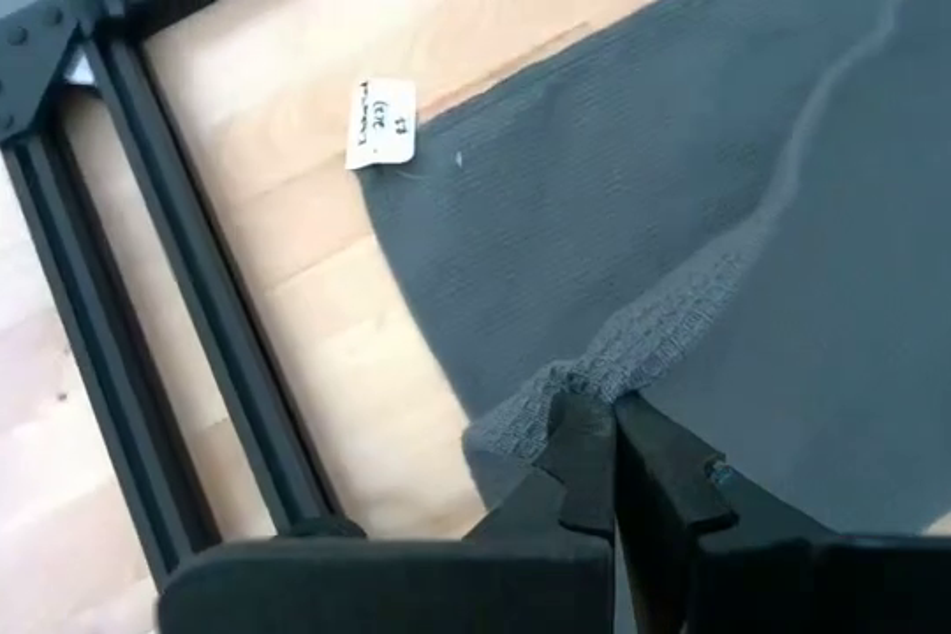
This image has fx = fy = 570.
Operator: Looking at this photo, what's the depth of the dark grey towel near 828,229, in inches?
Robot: 10.0 inches
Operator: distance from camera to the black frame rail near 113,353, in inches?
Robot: 10.0 inches
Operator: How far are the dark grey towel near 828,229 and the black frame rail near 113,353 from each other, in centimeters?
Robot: 32.5 centimeters
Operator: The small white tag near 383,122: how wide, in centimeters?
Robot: 3.4 centimeters
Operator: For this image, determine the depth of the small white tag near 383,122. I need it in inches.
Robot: 11.1 inches
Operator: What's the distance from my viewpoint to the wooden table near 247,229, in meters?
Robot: 0.279 meters
